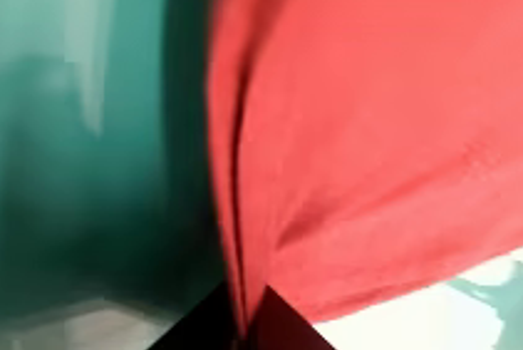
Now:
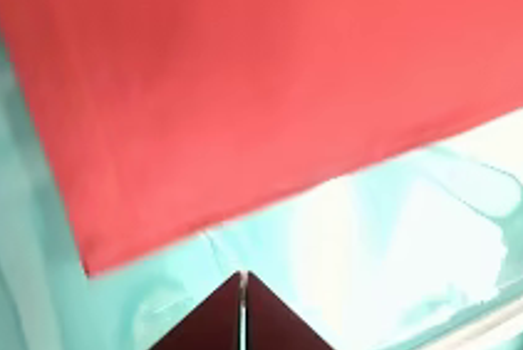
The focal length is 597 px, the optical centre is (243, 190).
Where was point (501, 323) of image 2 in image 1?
out of view
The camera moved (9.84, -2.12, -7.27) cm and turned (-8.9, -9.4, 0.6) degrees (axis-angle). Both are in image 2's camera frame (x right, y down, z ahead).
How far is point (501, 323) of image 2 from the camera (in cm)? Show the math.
Match in image 1: out of view, so can't triangulate
Depth by eye ≈ 55.3 cm
